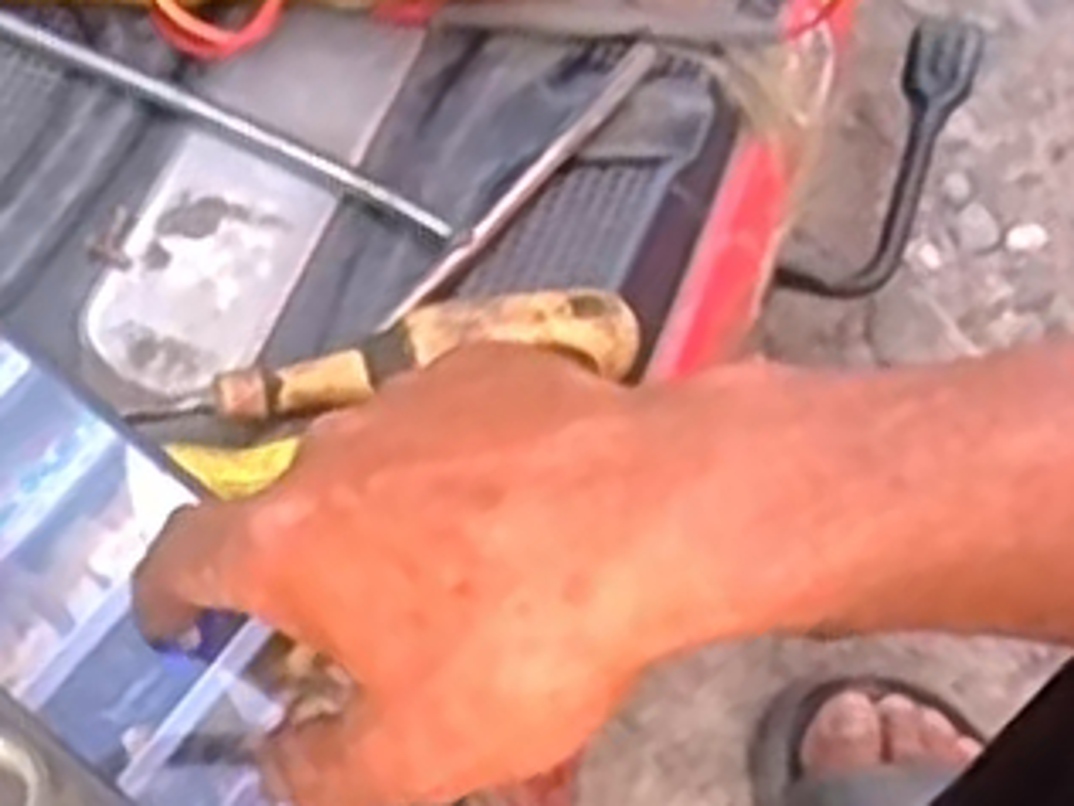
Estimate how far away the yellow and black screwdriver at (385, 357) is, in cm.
53.3
